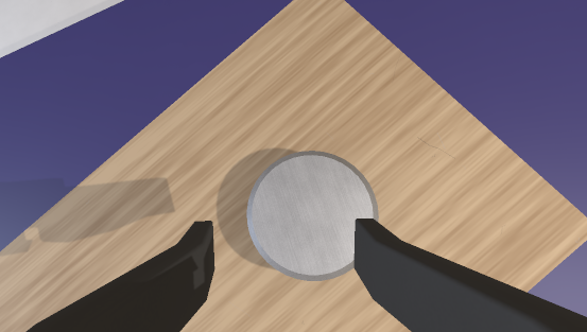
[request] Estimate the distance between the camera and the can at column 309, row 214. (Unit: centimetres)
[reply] 24.7
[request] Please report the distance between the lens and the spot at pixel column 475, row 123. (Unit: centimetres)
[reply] 29.2
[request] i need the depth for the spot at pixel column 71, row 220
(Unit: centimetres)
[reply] 28.7
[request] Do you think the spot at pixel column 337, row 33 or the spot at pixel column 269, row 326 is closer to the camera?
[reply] spot at pixel column 269, row 326
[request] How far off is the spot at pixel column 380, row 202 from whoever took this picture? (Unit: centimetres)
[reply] 28.3
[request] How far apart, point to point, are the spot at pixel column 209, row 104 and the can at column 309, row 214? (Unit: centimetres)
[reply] 12.5
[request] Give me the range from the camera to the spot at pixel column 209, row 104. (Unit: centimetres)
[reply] 30.2
